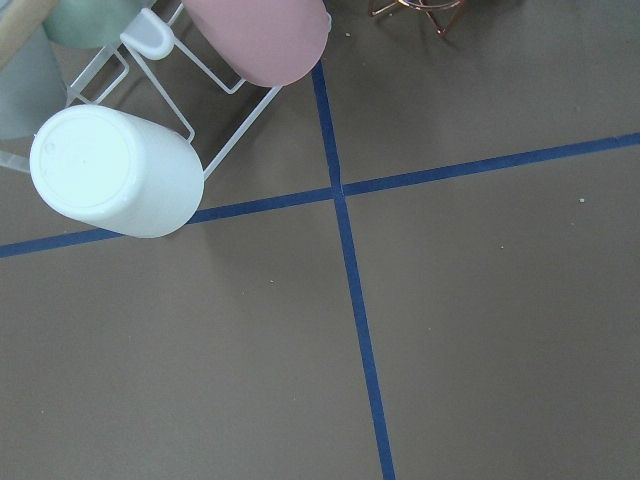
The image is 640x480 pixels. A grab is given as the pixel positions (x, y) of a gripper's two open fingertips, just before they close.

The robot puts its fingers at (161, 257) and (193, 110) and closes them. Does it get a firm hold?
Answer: No

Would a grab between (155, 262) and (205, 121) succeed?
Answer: No

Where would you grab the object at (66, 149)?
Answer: [[97, 243], [146, 101]]

